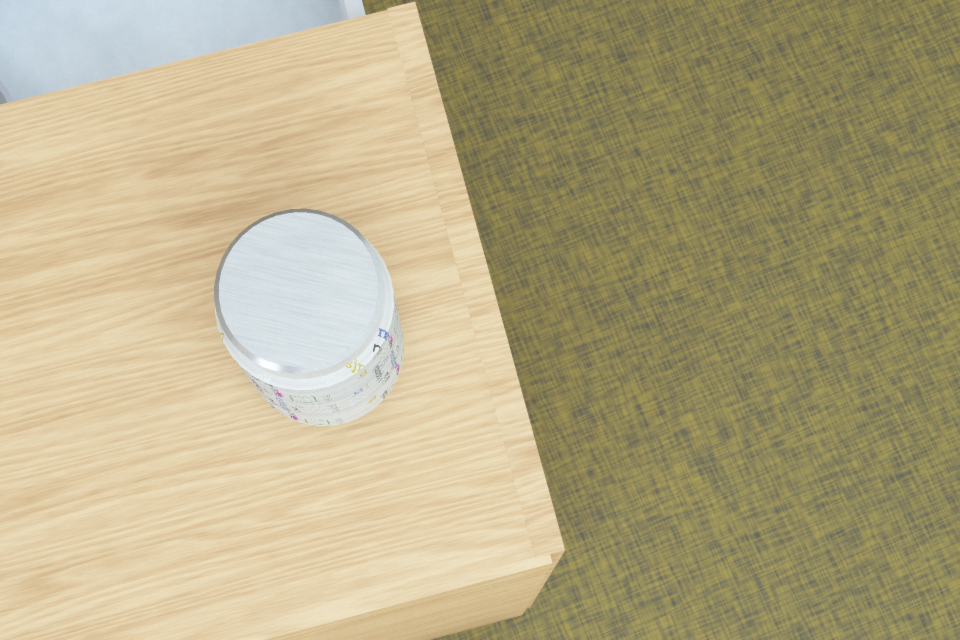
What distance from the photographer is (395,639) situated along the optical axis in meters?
0.946

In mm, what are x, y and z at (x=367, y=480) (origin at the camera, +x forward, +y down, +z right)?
(648, 65, -46)

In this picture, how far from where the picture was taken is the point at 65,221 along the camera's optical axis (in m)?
0.673

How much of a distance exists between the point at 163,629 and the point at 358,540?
84mm

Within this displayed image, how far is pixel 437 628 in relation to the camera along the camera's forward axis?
951mm

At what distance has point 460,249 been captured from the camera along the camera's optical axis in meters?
0.670

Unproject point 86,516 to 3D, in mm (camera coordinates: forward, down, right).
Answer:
(645, 79, -158)

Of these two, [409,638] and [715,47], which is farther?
[715,47]

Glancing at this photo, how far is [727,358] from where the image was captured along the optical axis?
3.724ft

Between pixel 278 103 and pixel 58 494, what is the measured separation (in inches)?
7.37

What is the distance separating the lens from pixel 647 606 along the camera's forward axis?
109.6 centimetres

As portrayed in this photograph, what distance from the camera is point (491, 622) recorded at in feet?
3.546

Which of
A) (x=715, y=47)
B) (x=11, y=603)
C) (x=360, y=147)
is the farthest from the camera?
(x=715, y=47)

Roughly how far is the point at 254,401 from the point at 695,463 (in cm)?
52.7

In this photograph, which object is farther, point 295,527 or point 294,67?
point 294,67

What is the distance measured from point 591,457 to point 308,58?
0.502 meters

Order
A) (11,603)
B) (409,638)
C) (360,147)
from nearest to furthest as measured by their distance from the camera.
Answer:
(11,603) < (360,147) < (409,638)

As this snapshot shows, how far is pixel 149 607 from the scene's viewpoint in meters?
0.637

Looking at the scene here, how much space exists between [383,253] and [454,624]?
35.8 centimetres

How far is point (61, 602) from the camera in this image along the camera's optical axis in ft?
2.091

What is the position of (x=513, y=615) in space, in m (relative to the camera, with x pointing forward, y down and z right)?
(1.063, 0.196, 0.022)

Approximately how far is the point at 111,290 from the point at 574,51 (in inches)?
23.50
